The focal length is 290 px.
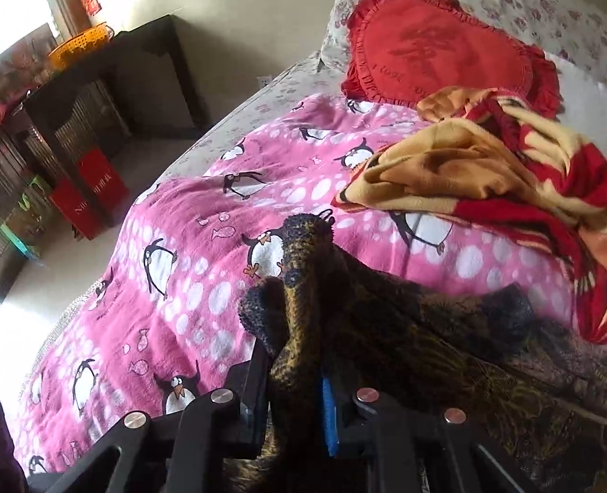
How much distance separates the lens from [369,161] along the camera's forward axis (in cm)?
24.0

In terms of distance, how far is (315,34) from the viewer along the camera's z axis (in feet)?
2.929

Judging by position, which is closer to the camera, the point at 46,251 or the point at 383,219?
the point at 383,219

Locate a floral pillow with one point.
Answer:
(563, 9)

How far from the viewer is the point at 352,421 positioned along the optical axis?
0.219 feet

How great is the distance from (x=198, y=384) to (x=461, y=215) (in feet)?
0.736

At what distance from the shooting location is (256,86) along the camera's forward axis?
48.13 inches

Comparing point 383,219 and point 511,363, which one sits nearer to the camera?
point 511,363

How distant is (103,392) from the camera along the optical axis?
171 mm

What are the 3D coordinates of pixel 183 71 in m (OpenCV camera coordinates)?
(-0.633, -0.977, 1.250)

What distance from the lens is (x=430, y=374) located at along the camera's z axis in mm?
126

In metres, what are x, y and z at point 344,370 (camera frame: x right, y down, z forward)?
(0.014, 0.040, 0.086)

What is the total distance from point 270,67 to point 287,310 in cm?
131.4

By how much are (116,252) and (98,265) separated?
106.7 centimetres

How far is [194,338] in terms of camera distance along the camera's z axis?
19.5cm

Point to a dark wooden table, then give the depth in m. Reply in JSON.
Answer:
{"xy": [109, 79], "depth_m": 1.410}

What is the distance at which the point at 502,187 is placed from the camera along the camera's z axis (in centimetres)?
15.8

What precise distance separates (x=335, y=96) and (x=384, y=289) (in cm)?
44.1

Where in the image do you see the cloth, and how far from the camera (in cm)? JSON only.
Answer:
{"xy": [308, 273], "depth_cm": 9.7}

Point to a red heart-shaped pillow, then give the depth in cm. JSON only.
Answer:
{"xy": [438, 46], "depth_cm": 38.5}

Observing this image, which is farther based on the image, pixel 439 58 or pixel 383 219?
pixel 439 58
